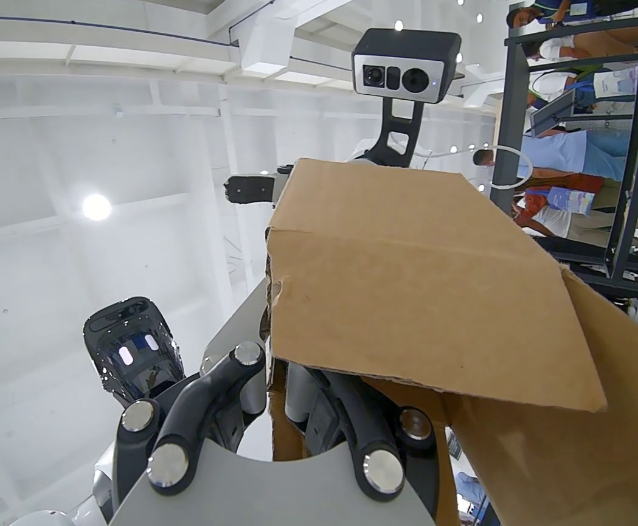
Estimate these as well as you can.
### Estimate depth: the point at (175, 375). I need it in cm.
It's roughly 52.2 centimeters from the lens.

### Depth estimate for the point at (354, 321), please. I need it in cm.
It's about 7.5 centimeters away.

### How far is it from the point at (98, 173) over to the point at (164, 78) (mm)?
~1317 millimeters

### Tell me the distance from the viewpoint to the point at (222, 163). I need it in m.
Approximately 3.776 meters.

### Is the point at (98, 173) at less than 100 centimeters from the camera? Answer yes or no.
No.

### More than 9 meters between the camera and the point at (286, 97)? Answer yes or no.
No.

